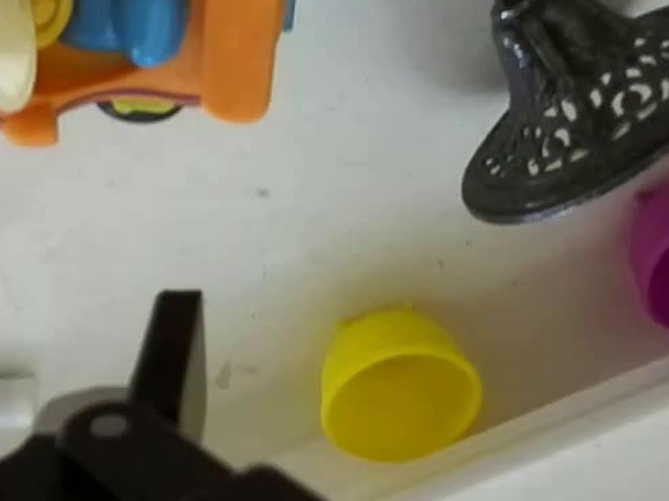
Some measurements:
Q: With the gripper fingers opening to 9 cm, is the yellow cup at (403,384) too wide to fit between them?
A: No
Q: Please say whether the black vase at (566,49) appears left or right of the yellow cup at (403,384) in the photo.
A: Right
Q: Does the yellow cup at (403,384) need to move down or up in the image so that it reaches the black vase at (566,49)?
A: Up
